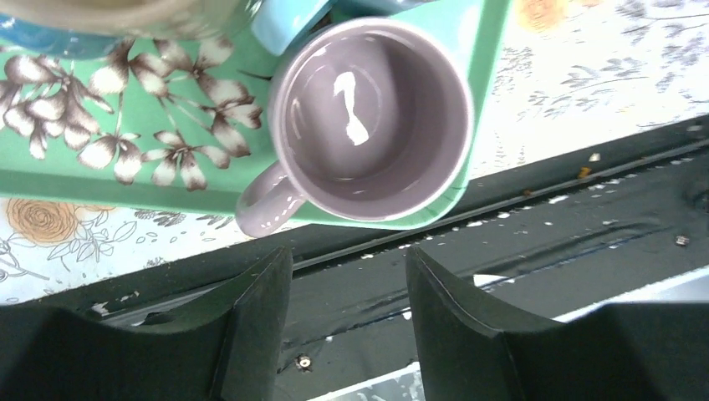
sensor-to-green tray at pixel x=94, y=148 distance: 220 millimeters
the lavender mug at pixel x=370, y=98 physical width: 90 millimeters
